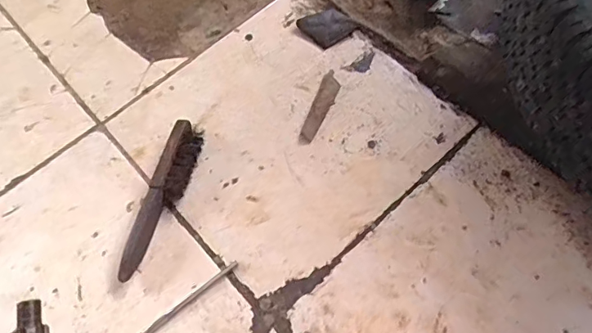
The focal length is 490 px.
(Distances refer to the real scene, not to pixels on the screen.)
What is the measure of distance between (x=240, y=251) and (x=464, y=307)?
28.4 centimetres

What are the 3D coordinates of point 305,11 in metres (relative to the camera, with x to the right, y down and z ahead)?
(0.016, -0.260, 0.814)

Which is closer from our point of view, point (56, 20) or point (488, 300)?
point (488, 300)

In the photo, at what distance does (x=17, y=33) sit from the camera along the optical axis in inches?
33.46

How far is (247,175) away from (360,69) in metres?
0.243

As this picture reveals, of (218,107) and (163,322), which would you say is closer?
(163,322)

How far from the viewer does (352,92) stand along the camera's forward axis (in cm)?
73.3

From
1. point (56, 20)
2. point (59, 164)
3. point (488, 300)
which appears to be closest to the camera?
point (488, 300)

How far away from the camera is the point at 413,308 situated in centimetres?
58.4

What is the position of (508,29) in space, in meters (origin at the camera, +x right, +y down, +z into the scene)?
(0.274, -0.176, 0.627)

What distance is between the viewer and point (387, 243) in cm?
62.9

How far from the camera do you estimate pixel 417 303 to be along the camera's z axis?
586mm

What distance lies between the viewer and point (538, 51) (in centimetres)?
55.8

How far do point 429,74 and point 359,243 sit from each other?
0.283 meters

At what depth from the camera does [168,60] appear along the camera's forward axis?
793mm

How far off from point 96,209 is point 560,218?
2.031 feet

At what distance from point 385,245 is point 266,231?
15.6 cm

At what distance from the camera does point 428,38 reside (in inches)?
29.35

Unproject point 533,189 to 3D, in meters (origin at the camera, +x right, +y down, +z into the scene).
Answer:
(0.312, 0.030, 0.639)

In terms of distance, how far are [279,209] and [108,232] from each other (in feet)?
0.769

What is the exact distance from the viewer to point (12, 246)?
670 millimetres

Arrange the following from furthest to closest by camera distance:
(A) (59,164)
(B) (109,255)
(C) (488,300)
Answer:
(A) (59,164)
(B) (109,255)
(C) (488,300)
